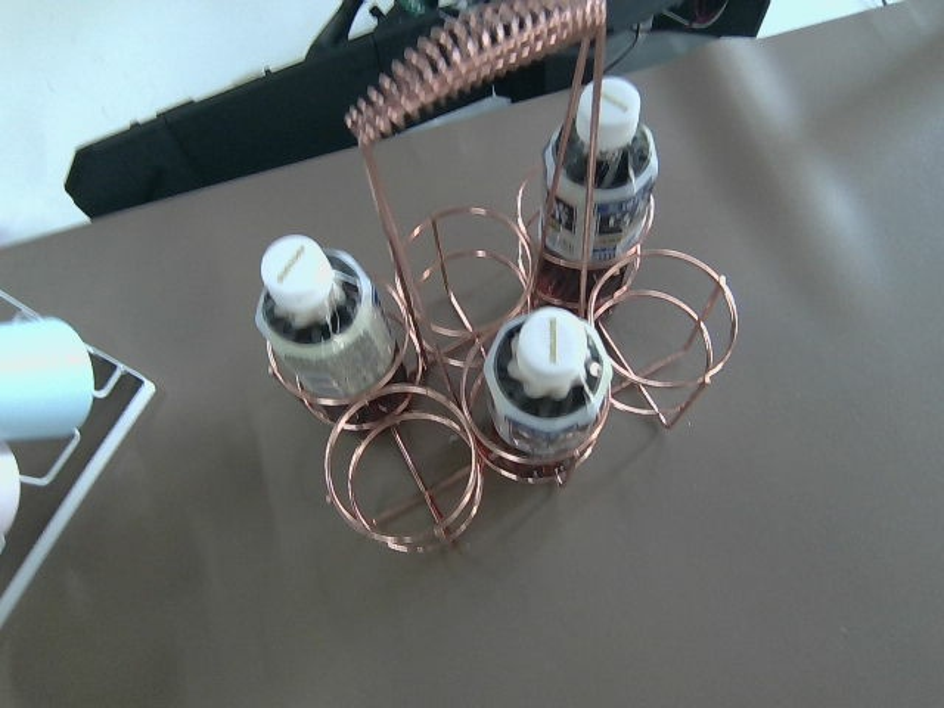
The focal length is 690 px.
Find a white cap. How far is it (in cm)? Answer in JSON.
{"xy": [552, 350], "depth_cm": 31.1}
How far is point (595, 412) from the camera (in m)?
0.347
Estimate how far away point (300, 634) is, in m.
0.458
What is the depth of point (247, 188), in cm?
57.7
